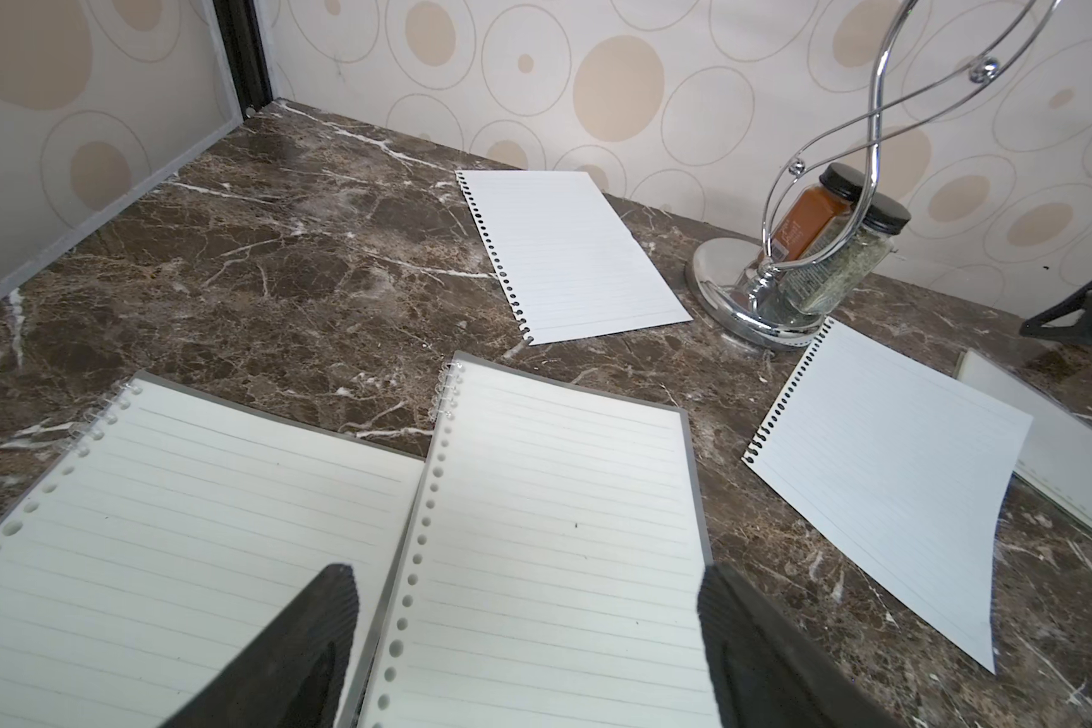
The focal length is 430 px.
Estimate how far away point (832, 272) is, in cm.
38.7
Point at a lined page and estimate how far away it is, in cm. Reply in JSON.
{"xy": [582, 281], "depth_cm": 41.6}
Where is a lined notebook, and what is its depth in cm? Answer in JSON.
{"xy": [539, 626], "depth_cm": 22.4}
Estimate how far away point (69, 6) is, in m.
0.334
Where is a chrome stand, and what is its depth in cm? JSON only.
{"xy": [734, 273], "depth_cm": 44.4}
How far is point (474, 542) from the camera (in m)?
0.242
